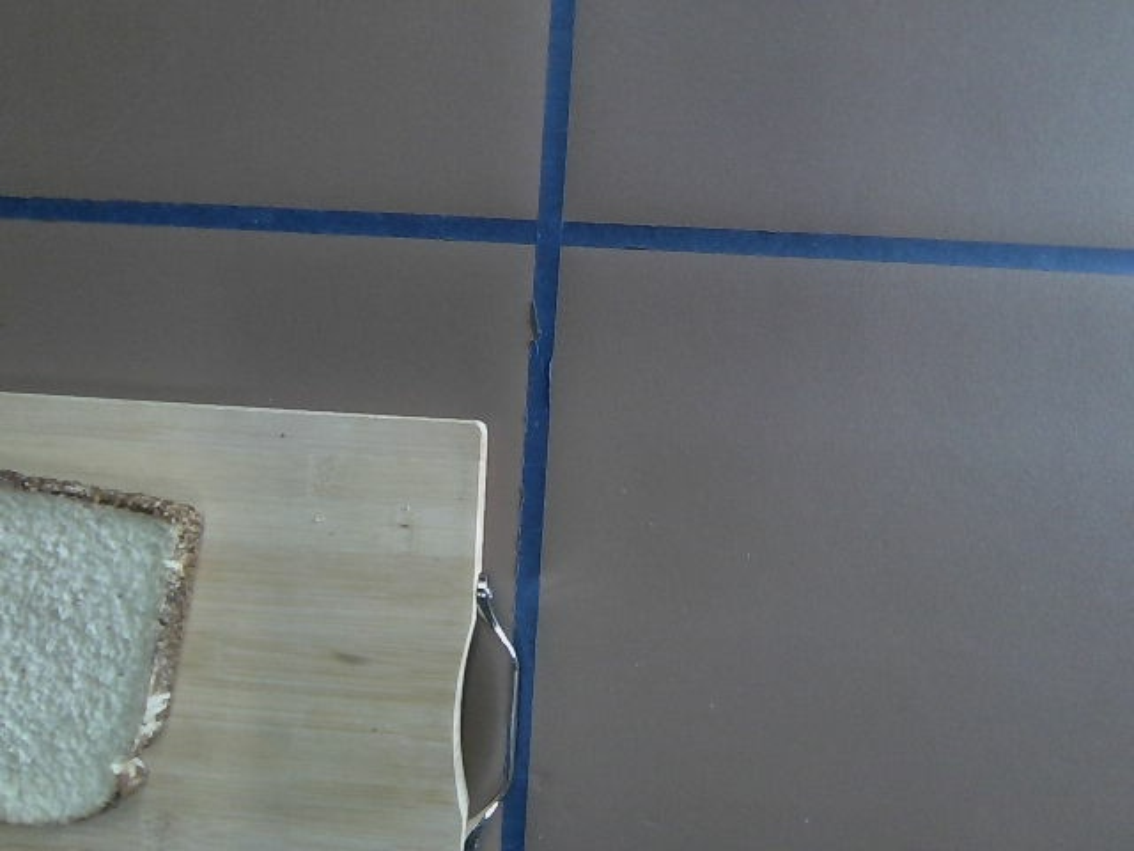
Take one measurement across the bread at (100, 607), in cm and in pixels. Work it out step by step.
Real size ≈ 13.2 cm
Edges: (100, 490), (100, 811)
Size in pixels = 811 - 490 = 321 px
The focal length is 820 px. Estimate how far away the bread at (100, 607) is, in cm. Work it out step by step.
Distance = focal length · real size / size in pixels = 820 · 13.2 / 321 = 33.7 cm
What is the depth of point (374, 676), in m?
0.335
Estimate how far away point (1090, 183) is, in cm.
33.2
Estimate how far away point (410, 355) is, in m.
0.345
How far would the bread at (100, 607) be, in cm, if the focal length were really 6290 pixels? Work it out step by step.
Distance = focal length · real size / size in pixels = 6290 · 13.2 / 321 = 258.7 cm
